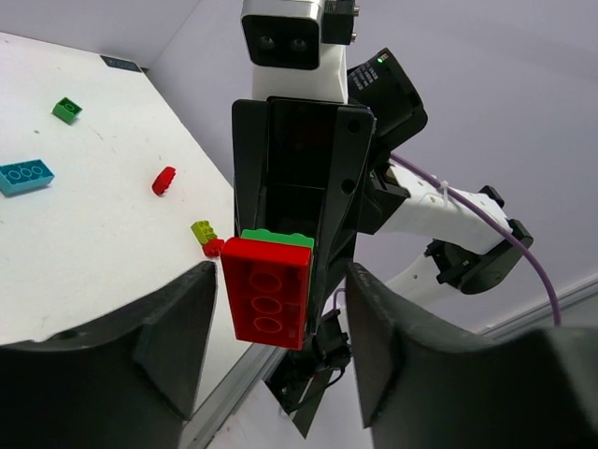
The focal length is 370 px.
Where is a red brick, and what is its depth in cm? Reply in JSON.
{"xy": [163, 181], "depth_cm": 68.4}
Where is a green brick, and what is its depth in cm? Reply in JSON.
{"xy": [65, 109], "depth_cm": 60.7}
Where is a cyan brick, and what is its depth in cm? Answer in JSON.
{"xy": [25, 174], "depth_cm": 48.8}
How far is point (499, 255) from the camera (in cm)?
45.2
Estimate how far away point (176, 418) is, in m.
0.100
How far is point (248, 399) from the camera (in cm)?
56.6
